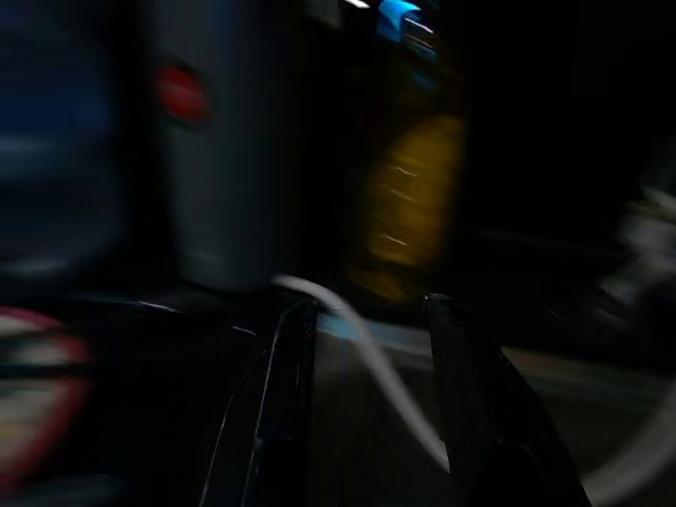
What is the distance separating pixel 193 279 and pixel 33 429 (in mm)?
181

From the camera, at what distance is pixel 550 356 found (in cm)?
33.8

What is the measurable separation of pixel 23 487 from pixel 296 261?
24.2 centimetres

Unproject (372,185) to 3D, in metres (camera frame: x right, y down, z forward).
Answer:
(0.031, -0.053, 0.372)

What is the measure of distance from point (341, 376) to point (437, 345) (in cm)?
25.0

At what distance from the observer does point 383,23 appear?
1.050 ft

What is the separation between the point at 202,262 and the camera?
0.359 meters

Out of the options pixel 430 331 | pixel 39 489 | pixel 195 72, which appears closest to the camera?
pixel 430 331

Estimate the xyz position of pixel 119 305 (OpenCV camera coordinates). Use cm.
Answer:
(-17.1, 4.7, 33.1)

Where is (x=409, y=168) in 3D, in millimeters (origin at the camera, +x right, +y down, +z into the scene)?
(60, -65, 355)

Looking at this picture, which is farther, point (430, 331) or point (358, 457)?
point (358, 457)

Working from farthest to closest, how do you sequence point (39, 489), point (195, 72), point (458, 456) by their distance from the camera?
point (195, 72)
point (39, 489)
point (458, 456)

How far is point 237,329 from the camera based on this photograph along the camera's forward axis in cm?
32.1

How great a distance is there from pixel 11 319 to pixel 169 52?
21.2cm

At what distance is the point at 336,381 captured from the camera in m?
0.330

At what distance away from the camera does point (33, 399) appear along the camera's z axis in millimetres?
218

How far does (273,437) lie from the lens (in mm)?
64

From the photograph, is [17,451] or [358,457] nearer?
[17,451]

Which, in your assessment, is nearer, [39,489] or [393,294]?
[39,489]

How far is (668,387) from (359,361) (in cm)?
23.7

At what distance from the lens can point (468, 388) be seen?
3.00 inches

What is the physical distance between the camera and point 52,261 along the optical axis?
14.04 inches

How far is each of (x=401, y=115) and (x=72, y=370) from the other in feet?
0.937
